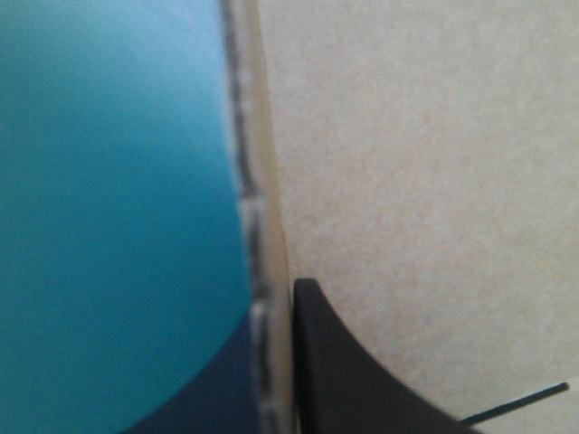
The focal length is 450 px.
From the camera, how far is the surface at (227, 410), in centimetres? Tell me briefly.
The range from the camera to the surface at (227, 410) is 6.3 centimetres.

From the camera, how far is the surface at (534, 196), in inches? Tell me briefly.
The surface at (534, 196) has a depth from the camera of 8.2 inches.

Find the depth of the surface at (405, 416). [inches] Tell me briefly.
The range from the camera to the surface at (405, 416) is 2.4 inches.

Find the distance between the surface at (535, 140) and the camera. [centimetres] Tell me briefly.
Along the camera's viewing axis, the surface at (535, 140) is 20.7 centimetres out.

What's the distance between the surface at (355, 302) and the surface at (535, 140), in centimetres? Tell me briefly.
The distance separating the surface at (355, 302) and the surface at (535, 140) is roughly 11.4 centimetres.

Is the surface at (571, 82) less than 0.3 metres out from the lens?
yes

